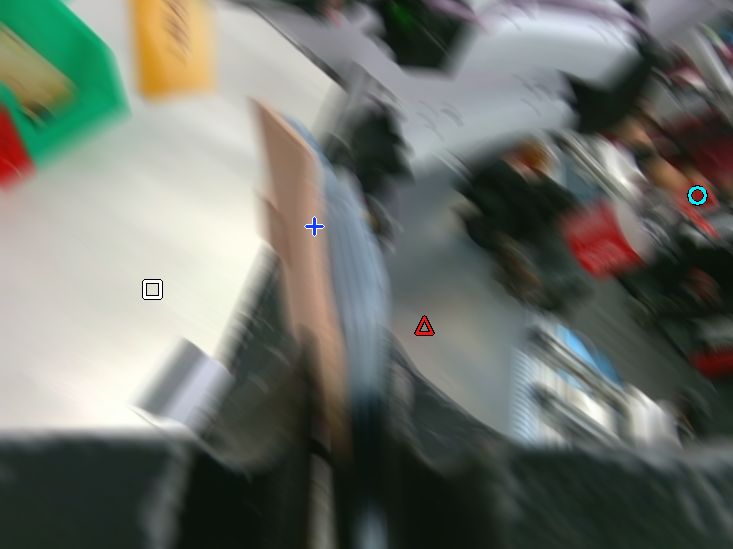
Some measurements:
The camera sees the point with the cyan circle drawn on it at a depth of 69.3 cm.
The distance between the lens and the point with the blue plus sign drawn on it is 12.6 cm.
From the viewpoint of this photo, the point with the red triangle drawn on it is 72.8 cm away.
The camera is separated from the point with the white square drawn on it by 49.0 cm.
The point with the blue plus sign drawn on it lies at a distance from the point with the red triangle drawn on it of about 61.6 cm.
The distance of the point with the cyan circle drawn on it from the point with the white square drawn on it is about 70.5 cm.
